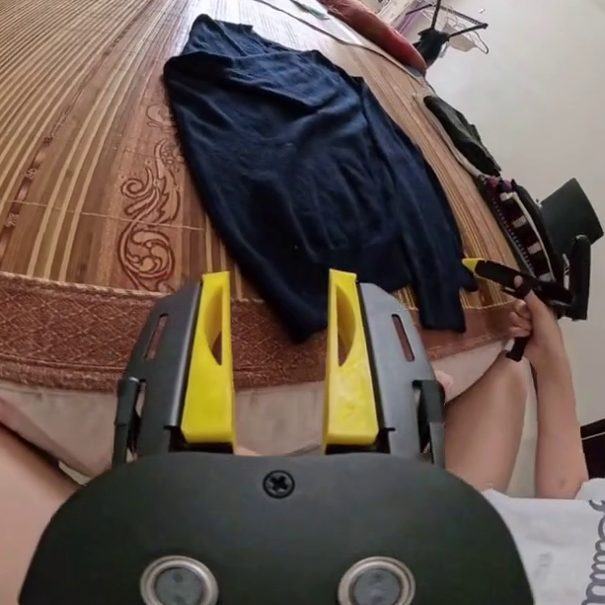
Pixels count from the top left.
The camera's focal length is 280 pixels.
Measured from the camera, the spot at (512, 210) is 0.86 metres away.
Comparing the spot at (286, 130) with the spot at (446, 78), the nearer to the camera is the spot at (286, 130).
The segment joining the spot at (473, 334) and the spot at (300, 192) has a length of 0.43 metres.
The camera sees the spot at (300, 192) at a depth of 0.35 metres.
